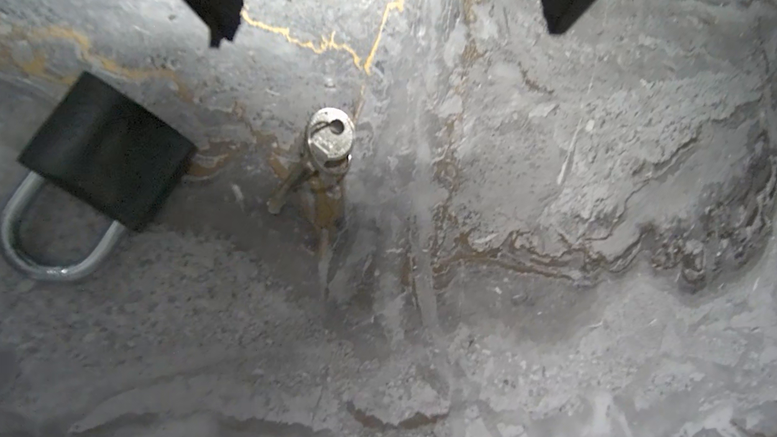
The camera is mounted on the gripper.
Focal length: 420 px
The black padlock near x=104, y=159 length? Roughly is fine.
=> around 52 millimeters
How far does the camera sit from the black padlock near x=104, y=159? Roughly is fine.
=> around 108 millimeters
